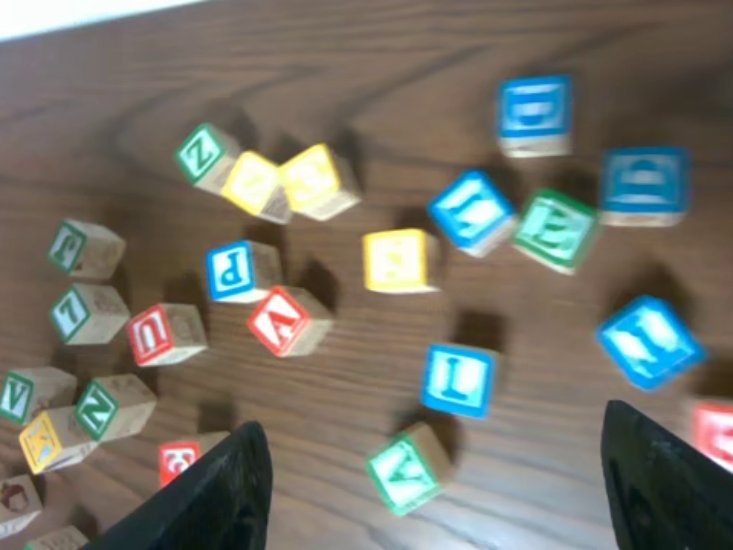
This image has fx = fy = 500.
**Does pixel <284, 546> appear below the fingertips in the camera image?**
Yes.

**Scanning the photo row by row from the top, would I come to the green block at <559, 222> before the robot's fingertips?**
Yes.

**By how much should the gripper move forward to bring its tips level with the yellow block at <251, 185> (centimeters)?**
About 21.0 cm.

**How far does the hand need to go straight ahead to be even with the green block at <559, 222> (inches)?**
5.8 in.

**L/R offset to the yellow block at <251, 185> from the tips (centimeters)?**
Approximately 10.0 cm left.

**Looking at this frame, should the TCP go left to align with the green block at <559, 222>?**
no

